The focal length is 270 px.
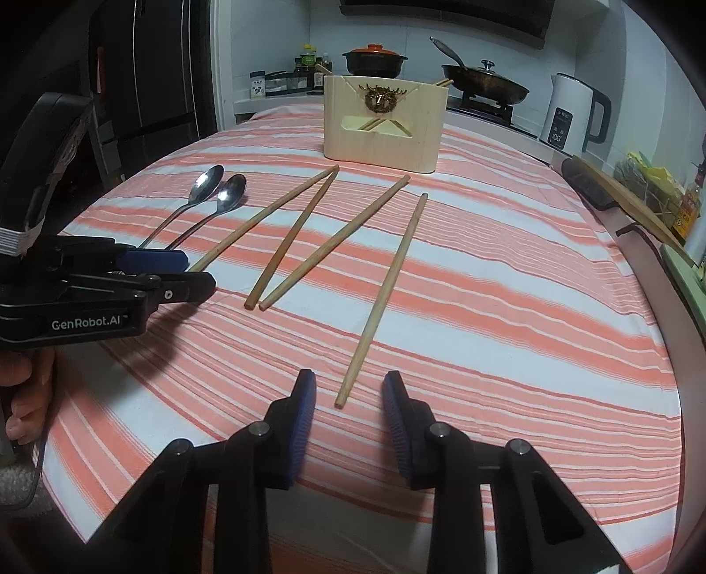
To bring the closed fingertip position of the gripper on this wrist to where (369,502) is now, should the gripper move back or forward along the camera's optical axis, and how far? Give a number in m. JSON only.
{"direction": "back", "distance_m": 0.040}

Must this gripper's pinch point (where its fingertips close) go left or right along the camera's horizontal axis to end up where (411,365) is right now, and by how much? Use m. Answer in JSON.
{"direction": "right", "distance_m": 0.032}

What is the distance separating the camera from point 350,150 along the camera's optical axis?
0.325 metres

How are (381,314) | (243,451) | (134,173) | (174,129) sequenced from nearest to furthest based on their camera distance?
(243,451) < (381,314) < (174,129) < (134,173)

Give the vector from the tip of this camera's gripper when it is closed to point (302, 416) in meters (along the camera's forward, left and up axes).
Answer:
(-0.046, 0.016, 0.000)

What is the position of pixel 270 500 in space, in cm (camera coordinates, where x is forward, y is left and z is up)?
(8.8, 3.2, -8.1)

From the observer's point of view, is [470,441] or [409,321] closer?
[470,441]

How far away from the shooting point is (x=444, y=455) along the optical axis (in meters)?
0.062

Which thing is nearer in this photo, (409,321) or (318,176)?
(409,321)

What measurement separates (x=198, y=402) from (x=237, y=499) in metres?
0.084

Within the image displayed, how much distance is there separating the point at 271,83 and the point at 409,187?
0.888m

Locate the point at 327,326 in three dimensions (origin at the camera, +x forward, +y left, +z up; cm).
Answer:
(15.1, 1.2, -1.2)

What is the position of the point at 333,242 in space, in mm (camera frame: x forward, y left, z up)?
(201, 11, 48)

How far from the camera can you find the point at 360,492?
0.304 feet

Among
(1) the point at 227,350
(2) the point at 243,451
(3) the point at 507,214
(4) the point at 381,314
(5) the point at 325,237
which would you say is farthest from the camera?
(3) the point at 507,214

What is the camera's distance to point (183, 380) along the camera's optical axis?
12.1cm

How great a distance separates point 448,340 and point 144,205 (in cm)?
37.9

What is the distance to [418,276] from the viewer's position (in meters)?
0.182

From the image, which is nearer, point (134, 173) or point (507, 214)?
point (507, 214)

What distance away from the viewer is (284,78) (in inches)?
29.42

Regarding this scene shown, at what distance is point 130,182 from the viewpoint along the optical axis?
13.77 inches

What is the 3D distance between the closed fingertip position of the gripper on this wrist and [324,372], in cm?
1.3

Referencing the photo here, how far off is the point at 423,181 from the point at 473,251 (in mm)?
142

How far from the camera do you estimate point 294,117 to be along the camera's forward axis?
0.601 metres

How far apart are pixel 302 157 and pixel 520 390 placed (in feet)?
1.240

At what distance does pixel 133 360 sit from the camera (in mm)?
125

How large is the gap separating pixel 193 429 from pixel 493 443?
14.4cm
